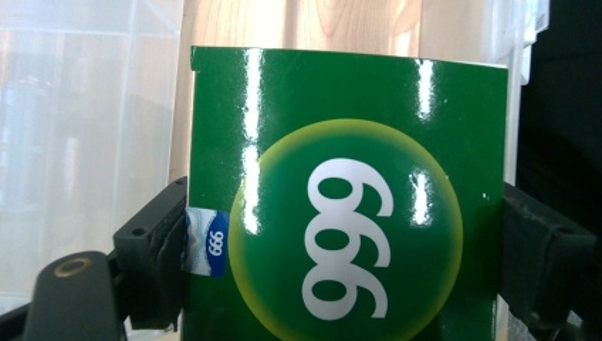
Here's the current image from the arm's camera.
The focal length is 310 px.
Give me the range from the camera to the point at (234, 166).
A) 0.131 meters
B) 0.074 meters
B) 0.074 meters

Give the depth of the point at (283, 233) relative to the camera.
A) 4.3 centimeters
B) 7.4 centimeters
B) 7.4 centimeters

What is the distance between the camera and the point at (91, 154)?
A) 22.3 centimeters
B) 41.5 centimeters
A) 22.3 centimeters

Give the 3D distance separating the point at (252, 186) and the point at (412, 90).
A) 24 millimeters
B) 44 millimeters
B) 44 millimeters

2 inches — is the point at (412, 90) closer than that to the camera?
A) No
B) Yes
A) No

